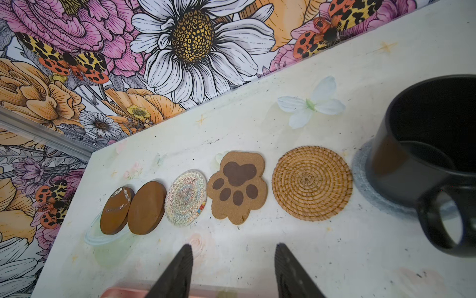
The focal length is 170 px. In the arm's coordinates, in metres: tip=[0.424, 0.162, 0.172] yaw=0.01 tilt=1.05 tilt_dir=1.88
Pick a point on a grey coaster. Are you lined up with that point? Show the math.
Grey coaster: pixel (361, 167)
Where the gripper would land if lowered vertically: (288, 255)
Offset right in the picture ≈ 0.111 m
Offset up in the picture ≈ 0.092 m
Picture right, in the arm's axes = (cos(yaw), sin(yaw)) = (cos(0.01), sin(0.01)) = (1.000, 0.010)
Picture up, in the arm's axes = (-sin(yaw), cos(yaw)) = (-0.010, 1.000)
Move = offset right × picture right + offset up × picture up = 0.111 × (1.000, 0.010) + 0.092 × (-0.010, 1.000) = (0.110, 0.093) m
New position = tip + move = (0.424, 0.162) + (0.110, 0.093) = (0.534, 0.255) m
Length of the move = √(0.110² + 0.093²) = 0.144 m
Lined up (within 0.02 m)? 0.144 ≥ 0.02, so no
